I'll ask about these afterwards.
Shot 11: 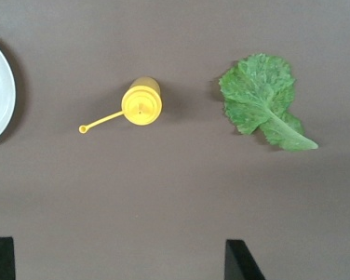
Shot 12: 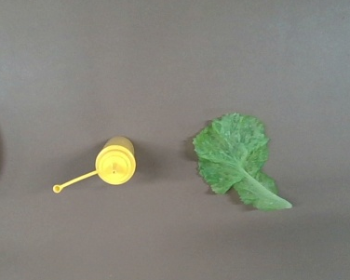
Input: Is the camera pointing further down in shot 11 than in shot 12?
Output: Yes.
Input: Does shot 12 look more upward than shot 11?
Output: Yes.
